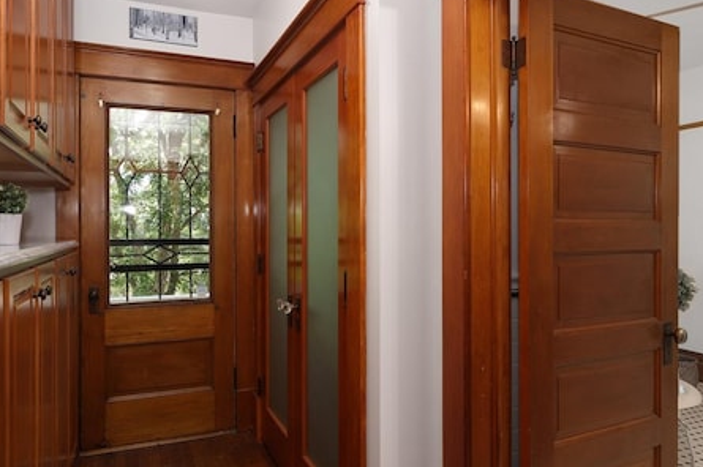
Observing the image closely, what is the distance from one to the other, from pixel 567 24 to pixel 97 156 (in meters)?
2.49

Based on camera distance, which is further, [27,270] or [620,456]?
[620,456]

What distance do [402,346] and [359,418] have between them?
0.31 m

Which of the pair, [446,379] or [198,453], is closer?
[446,379]

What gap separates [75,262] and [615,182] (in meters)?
2.59

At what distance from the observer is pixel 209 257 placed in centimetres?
300

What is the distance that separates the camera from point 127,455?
8.62ft

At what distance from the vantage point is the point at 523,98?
5.04ft

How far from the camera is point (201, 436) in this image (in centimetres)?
289

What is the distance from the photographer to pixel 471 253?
1.51 meters

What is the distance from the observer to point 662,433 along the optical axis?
1853 mm

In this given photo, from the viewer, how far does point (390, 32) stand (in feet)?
5.17

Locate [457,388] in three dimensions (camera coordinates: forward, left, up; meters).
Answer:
(1.54, -0.34, -0.51)

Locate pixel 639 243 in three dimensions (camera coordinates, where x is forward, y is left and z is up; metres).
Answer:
(1.77, -1.03, -0.04)

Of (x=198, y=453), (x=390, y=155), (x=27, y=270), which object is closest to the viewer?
(x=27, y=270)

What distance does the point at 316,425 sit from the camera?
6.84 ft

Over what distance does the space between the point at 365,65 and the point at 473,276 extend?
0.81 metres

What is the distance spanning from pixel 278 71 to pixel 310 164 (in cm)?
66

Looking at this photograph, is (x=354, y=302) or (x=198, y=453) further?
(x=198, y=453)

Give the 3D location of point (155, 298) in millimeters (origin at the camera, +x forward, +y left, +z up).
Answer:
(2863, 1258, -420)

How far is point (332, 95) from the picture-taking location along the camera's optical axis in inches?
75.6

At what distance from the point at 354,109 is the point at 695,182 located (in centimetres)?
429

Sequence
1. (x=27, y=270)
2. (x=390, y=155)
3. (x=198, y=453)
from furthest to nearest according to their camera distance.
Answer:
1. (x=198, y=453)
2. (x=390, y=155)
3. (x=27, y=270)
